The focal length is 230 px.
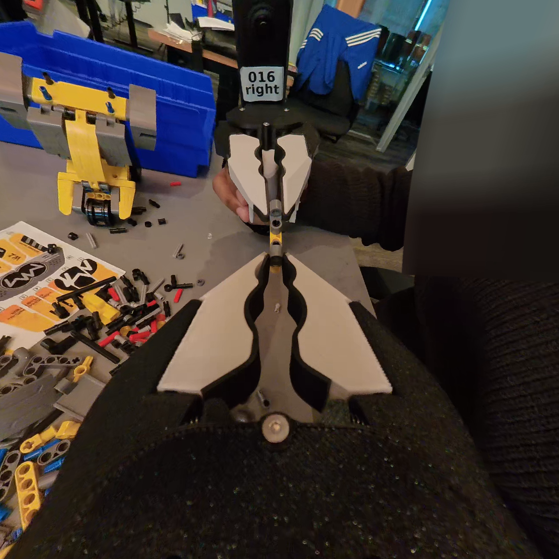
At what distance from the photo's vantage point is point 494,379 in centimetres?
16.4

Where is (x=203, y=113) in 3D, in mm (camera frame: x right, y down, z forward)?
(-154, -335, 474)

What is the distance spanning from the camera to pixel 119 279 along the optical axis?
0.776 ft

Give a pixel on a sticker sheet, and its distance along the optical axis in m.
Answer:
(45,272), 0.221 m

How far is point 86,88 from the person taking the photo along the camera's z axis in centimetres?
22.4

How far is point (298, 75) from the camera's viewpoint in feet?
5.986

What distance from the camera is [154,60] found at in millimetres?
421

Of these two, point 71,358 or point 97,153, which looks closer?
point 71,358

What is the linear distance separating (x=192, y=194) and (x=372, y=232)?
0.296 m

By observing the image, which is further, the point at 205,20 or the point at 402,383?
the point at 205,20

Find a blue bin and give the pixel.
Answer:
(175, 100)

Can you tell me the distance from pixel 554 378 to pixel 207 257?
0.994 ft

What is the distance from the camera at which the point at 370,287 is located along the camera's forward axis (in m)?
0.468

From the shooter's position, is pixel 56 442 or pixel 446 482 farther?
pixel 56 442

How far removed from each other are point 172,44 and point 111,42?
10.647 ft

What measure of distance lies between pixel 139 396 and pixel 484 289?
236mm

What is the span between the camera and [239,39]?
0.187m

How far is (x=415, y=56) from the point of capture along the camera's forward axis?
3787mm

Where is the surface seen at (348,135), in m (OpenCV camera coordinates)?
(1.103, -2.288, 3.727)
